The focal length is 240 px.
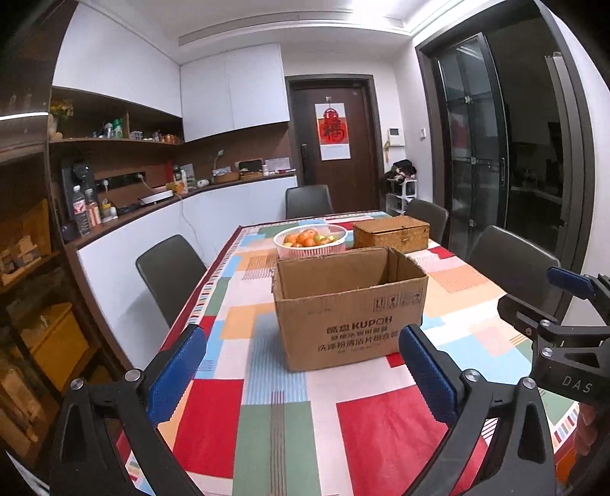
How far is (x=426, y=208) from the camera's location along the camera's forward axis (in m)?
0.971

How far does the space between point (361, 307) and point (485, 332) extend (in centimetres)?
30.6

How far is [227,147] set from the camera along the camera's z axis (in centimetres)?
212.2

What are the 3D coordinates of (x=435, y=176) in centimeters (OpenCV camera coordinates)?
(119.1, -74.2, 176.9)

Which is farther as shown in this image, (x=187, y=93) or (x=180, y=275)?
(x=187, y=93)

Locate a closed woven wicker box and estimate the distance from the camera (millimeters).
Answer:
(390, 231), 709 millimeters

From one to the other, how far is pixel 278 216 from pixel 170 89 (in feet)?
5.302

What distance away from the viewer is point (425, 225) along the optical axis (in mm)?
733

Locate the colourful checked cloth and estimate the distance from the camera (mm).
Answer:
(267, 405), 308 mm

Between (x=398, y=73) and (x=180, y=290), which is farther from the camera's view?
(x=398, y=73)

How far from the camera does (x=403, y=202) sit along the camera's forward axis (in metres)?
2.170

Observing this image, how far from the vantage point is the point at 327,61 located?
1830 mm

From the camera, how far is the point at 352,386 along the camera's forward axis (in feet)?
1.069

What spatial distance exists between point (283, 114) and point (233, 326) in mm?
1940

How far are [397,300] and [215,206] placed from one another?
209.2cm

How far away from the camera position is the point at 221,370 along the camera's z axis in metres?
0.381

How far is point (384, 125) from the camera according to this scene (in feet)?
6.997

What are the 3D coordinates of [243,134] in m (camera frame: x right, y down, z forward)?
(-0.599, -1.264, 2.089)

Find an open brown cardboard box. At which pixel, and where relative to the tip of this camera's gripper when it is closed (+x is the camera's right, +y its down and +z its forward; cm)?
[350, 305], offset (6.6, 2.9, 18.3)

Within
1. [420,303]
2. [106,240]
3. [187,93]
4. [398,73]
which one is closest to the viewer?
[420,303]
